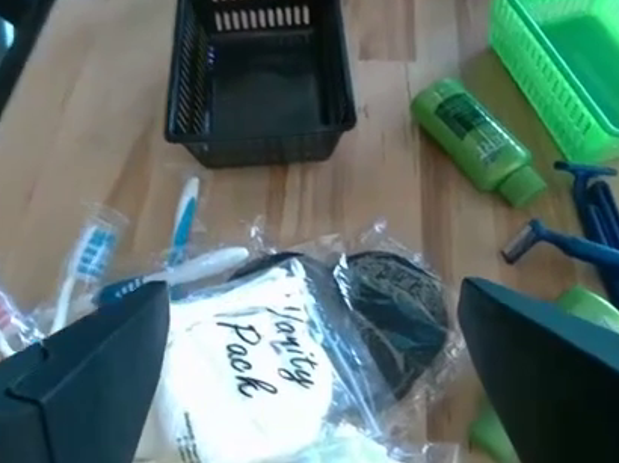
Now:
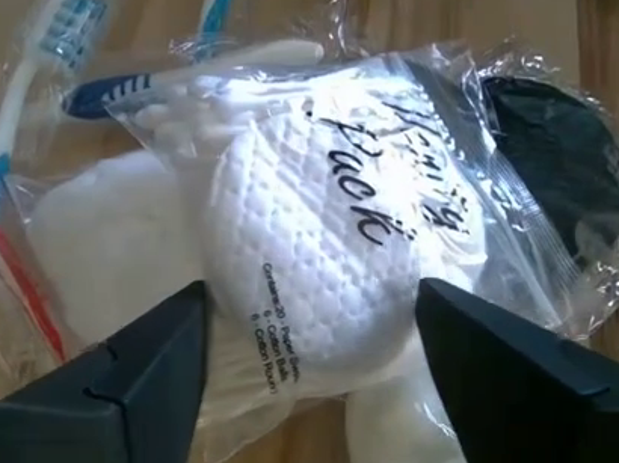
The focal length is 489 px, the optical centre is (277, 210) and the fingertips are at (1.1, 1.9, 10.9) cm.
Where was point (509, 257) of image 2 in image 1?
[348, 391]
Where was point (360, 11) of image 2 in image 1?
[278, 209]
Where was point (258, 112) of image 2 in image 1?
[187, 325]
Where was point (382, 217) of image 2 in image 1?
[254, 381]
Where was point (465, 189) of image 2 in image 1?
[317, 354]
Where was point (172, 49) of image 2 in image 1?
[155, 259]
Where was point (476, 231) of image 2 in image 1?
[321, 381]
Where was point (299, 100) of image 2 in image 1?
[213, 313]
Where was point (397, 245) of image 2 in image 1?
[262, 397]
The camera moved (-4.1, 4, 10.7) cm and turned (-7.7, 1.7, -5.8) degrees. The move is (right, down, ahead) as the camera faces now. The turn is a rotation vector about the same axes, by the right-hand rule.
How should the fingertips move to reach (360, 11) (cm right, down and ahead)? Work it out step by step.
Same point in image 1: (278, 209)
Lens distortion: small
Without the rotation = (278, 209) rotated by (7.7, -1.7, 5.8) degrees = (267, 142)
Parallax in y = 142 - 11 = 131 px
Pixels from centre = 142 - 210 = -68 px
Depth = (focal length * move down - pixels from centre * move ahead) / parallax = (489 * 4 - (-68) * 10.7) / 131 = (1956 - (-727.6)) / 131 = 2683.6 / 131 = 20.5 cm
Right of the camera = (x - centre x) * depth / focal length = (360 - 277) * 20.5 / 489 = 3.5 cm
Down from the camera = (y - centre y) * depth / focal length = (11 - 210) * 20.5 / 489 = -8.3 cm
From the fingertips = (right, down, depth) - fingertips = (3.5, -8.3, 20.5) - (1.1, 1.9, 10.9) = (2.4, -10.2, 9.6) cm
Between the fingers? no
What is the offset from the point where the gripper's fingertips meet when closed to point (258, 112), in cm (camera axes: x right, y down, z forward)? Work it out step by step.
Same point in image 1: (187, 325)
Lens distortion: small
Without the rotation = (187, 325) rotated by (7.7, -1.7, 5.8) degrees = (166, 248)
Parallax in y = 248 - 112 = 136 px
Pixels from centre = 248 - 210 = 38 px
Depth = (focal length * move down - pixels from centre * move ahead) / parallax = (489 * 4 - 38 * 10.7) / 136 = (1956 - 406.6) / 136 = 1549.4 / 136 = 11.4 cm
Right of the camera = (x - centre x) * depth / focal length = (258 - 277) * 11.4 / 489 = -0.4 cm
Down from the camera = (y - centre y) * depth / focal length = (112 - 210) * 11.4 / 489 = -2.3 cm
From the fingertips = (right, down, depth) - fingertips = (-0.4, -2.3, 11.4) - (1.1, 1.9, 10.9) = (-1.5, -4.2, 0.5) cm
Between the fingers? no
